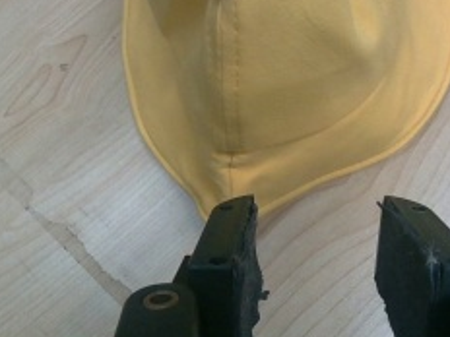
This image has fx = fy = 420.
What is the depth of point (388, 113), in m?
0.190
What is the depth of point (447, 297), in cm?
7.6
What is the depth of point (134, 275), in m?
0.213
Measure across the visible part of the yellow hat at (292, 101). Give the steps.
Physical size ≈ 15.6 cm
Endpoints: (130, 101), (439, 101)
Apparent size = 439 − 130 = 309 px
